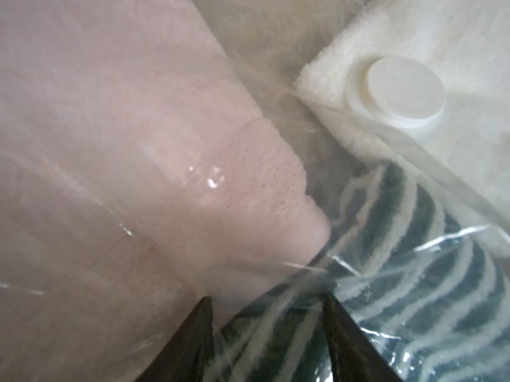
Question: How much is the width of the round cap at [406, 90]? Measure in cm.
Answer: Just about 4.0 cm.

